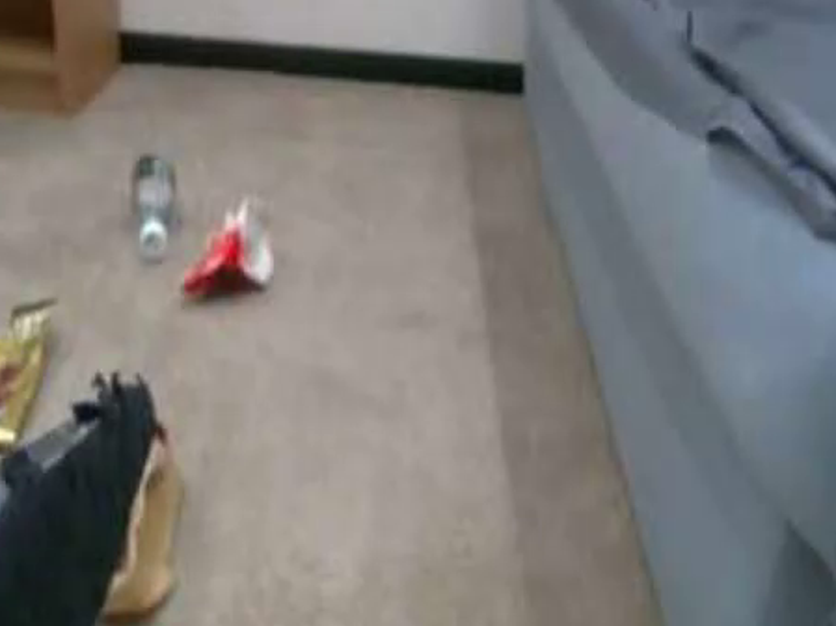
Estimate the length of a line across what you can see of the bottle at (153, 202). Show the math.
Real span ≈ 13.0 cm
Opposite edges: (151, 155), (157, 259)
Apparent span = √((157 − 151)² + (259 − 155)²) = 104 px
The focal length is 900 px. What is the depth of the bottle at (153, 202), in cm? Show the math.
Distance from the camera = focal length × real span / apparent span = 900 × 13.0 / 104 = 112.5 cm
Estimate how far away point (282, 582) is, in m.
0.74
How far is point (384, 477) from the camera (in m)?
0.86
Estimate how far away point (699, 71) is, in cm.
69.0
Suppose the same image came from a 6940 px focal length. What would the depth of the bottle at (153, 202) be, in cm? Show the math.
Distance from the camera = focal length × real span / apparent span = 6940 × 13.0 / 104 = 867.5 cm
